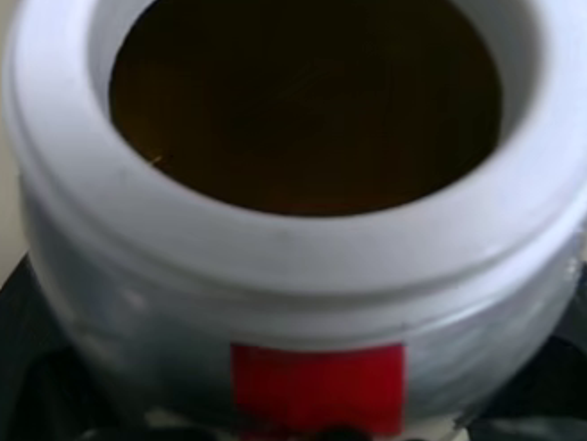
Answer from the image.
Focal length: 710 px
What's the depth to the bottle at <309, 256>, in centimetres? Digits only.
6.1
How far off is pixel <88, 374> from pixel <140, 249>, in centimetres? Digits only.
3.0
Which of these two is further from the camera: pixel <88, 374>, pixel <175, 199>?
pixel <88, 374>
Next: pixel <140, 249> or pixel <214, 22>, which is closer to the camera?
pixel <140, 249>
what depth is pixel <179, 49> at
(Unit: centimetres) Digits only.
8.7
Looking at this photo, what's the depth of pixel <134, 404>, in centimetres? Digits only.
8.0
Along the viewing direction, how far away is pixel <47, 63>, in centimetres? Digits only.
6.5
